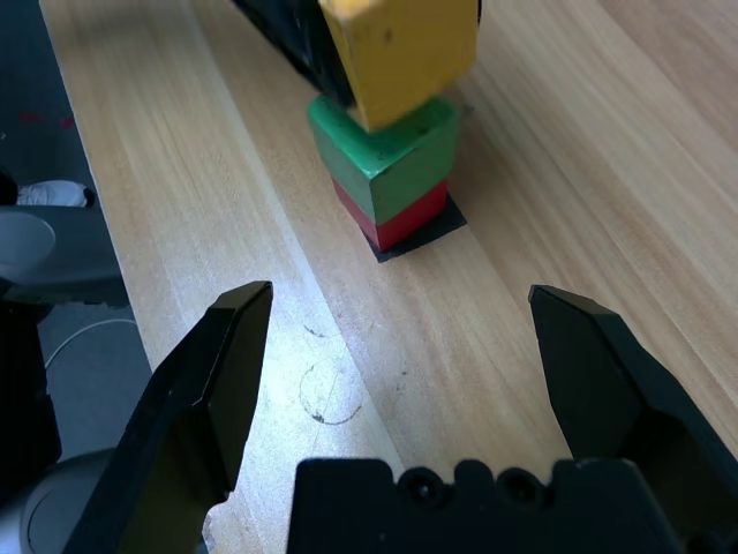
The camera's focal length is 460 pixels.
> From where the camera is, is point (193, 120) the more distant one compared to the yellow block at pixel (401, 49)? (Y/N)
Y
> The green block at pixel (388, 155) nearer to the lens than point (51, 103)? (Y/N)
Y
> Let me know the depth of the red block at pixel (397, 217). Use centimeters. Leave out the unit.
20.7
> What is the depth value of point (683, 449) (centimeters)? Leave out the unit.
7.5
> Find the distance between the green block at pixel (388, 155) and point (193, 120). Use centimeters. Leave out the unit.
16.7
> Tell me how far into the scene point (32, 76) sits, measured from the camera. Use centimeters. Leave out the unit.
130.5
